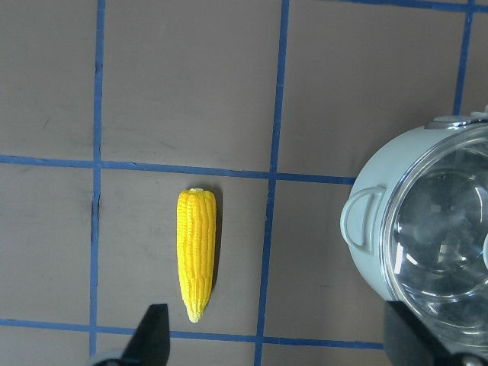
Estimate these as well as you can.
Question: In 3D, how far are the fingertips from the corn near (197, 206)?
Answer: 293 mm, roughly.

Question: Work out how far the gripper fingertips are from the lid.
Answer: Something like 360 mm.

